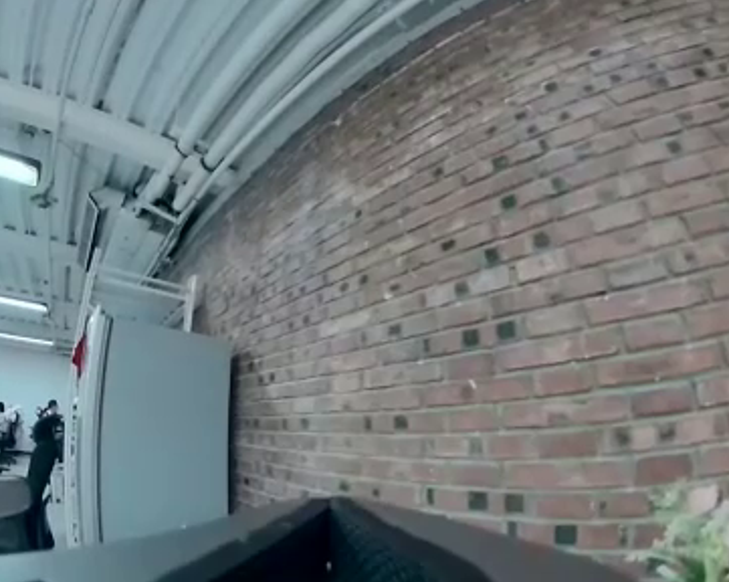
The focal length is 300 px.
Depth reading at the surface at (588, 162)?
59.9 centimetres
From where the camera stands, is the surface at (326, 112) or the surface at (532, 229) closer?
the surface at (532, 229)
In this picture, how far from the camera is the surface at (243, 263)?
147.5 centimetres
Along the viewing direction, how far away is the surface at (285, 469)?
90.0 centimetres
